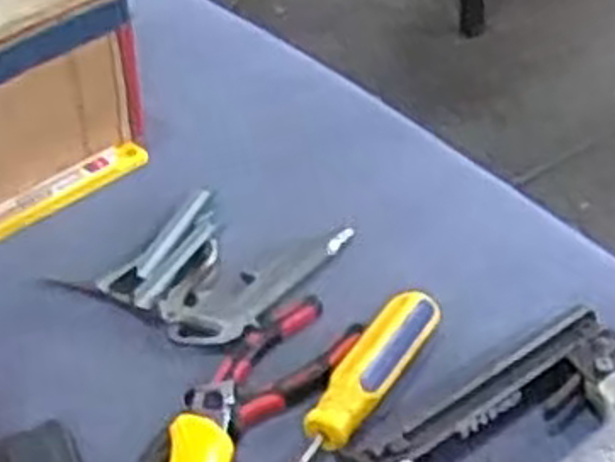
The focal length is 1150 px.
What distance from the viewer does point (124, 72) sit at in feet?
2.67

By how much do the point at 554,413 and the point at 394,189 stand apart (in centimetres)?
22.4

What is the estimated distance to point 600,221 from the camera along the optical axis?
197.0cm

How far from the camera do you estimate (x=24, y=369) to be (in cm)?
65.7

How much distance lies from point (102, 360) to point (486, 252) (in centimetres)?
25.8

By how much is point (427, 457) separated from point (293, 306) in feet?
0.45

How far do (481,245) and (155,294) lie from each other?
0.706 ft

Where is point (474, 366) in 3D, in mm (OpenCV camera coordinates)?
(92, 74, 656)

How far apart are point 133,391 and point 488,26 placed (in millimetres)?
1973

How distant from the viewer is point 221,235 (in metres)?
0.75

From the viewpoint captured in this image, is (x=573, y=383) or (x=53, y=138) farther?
(x=53, y=138)

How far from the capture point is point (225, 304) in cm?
69.7

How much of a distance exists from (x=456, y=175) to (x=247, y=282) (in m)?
0.19

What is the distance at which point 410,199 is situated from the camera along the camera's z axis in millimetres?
792

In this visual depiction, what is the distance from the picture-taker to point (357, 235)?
750mm

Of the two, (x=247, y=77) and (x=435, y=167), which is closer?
(x=435, y=167)

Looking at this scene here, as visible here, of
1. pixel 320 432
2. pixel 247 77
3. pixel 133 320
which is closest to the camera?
pixel 320 432

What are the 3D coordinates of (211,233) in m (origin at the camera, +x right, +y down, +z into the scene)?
(-0.063, 0.002, 0.751)

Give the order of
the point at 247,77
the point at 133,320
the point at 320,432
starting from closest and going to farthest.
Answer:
1. the point at 320,432
2. the point at 133,320
3. the point at 247,77

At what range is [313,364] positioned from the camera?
0.66m

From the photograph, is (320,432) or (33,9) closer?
(320,432)

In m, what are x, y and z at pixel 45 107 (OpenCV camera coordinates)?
(-0.179, -0.084, 0.771)

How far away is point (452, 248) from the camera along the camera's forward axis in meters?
0.76
